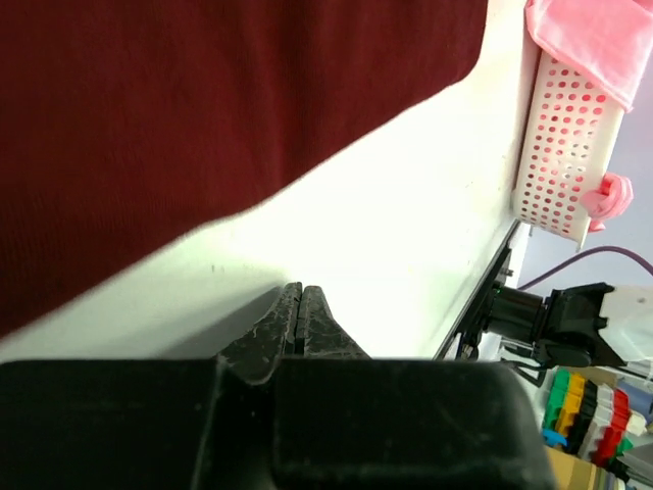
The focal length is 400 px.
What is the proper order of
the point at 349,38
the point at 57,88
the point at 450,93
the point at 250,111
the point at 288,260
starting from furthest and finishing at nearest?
the point at 450,93 > the point at 288,260 > the point at 349,38 > the point at 250,111 > the point at 57,88

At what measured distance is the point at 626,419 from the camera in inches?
93.92

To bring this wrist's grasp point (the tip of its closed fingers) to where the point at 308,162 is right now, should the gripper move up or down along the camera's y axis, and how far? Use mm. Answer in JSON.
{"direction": "up", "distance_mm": 44}

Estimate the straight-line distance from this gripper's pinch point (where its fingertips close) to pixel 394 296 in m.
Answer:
0.118

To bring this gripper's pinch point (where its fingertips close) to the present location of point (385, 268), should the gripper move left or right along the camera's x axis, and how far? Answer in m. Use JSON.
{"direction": "right", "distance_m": 0.043}

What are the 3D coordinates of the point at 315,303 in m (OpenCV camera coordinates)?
(-0.001, 0.016, 0.119)

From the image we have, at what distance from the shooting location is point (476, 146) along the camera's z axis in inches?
12.49

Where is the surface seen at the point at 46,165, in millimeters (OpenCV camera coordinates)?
(-47, -14, 68)

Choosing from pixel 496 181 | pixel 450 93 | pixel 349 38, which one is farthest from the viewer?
pixel 496 181

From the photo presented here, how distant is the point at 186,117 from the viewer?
0.283 feet

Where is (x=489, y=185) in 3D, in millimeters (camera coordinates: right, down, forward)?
(164, -61, 383)

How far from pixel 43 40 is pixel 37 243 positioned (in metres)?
0.034

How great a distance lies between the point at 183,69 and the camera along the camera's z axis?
8.3cm

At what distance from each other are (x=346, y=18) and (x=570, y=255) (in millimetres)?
751

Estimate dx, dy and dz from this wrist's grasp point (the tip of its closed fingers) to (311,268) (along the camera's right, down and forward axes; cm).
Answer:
(0.2, -0.8, 1.8)

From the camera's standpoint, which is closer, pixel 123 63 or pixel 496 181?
pixel 123 63

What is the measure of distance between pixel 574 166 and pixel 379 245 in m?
0.324

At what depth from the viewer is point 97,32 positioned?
2.70 inches

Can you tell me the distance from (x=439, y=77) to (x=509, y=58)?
0.666 ft

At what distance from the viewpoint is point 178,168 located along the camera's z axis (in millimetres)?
88

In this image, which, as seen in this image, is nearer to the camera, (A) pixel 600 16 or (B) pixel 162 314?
(B) pixel 162 314

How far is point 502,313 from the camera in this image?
486 mm

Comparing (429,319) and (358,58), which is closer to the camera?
(358,58)

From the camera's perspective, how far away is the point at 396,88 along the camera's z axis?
155mm

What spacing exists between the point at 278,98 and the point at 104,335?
75 millimetres

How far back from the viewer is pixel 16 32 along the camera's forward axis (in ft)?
0.197

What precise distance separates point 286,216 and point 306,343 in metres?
0.064
